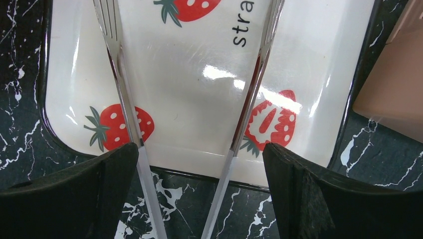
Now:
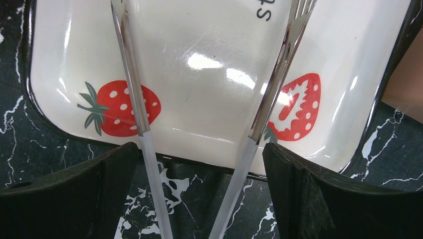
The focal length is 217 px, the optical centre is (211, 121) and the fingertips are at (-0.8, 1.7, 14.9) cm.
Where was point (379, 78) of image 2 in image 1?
[347, 92]
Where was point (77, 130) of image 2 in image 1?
[84, 148]
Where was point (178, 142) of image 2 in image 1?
[170, 155]
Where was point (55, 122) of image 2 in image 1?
[65, 141]
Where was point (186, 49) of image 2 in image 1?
[173, 74]
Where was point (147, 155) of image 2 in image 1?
[143, 168]
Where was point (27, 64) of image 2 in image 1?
[42, 95]
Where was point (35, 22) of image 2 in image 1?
[49, 59]
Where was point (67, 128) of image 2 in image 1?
[75, 146]
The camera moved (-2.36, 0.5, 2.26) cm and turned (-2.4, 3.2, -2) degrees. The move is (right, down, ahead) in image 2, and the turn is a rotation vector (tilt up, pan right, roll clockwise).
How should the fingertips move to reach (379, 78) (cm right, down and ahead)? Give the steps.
Same point in image 1: (347, 92)
Lens distortion: small
With the camera's turn undone = (347, 92) rotated by (2.4, -3.2, 2) degrees = (332, 88)
Parallax in x = 332 - 379 = -47 px
Pixels from centre = 332 - 211 = 121 px
Depth = (focal length × move right - pixels from centre × move ahead) / parallax = (217 × (-2.36) - 121 × 2.26) / (-47) = (-512.12 - 273.46) / (-47) = -785.58 / (-47) = 16.7 cm
Right of the camera ≈ 13.1 cm
Down from the camera ≈ -3.4 cm
From the fingertips = (right, down, depth) - fingertips = (13.1, -3.4, 16.7) - (-0.8, 1.7, 14.9) = (13.9, -5.1, 1.8) cm
Between the fingers? no
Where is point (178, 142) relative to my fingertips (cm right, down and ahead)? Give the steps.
Same point in image 1: (170, 155)
Lens distortion: small
With the camera's turn undone = (170, 155) rotated by (2.4, -3.2, 2) degrees = (157, 144)
Parallax in x = 157 - 178 = -21 px
Pixels from centre = 157 - 211 = -54 px
Depth = (focal length × move right - pixels from centre × move ahead) / parallax = (217 × (-2.36) - (-54) × 2.26) / (-21) = (-512.12 - (-122.04)) / (-21) = -390.08 / (-21) = 18.6 cm
Right of the camera = (x - centre x) × depth / focal length = (178 - 211) × 18.6 / 217 = -2.8 cm
Down from the camera = (y - centre y) × depth / focal length = (142 - 121) × 18.6 / 217 = 1.8 cm
From the fingertips = (right, down, depth) - fingertips = (-2.8, 1.8, 18.6) - (-0.8, 1.7, 14.9) = (-2.0, 0.1, 3.7) cm
Between the fingers? no
